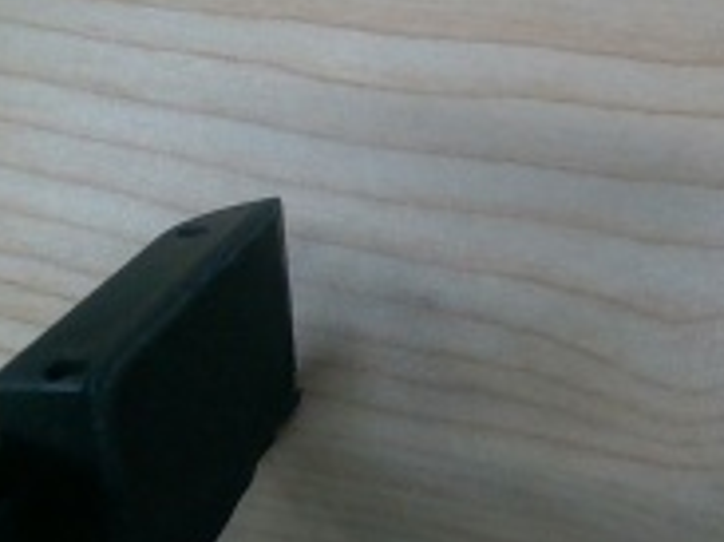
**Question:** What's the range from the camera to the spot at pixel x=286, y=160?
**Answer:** Somewhere near 12.0 cm.

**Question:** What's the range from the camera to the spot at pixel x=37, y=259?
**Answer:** Somewhere near 12.1 cm.

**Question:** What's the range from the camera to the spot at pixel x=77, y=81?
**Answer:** Somewhere near 13.3 cm.

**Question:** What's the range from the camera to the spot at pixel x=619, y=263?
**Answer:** Somewhere near 10.4 cm.

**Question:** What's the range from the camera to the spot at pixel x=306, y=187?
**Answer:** Somewhere near 11.8 cm.

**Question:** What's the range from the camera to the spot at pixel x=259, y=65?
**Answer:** Somewhere near 12.8 cm.

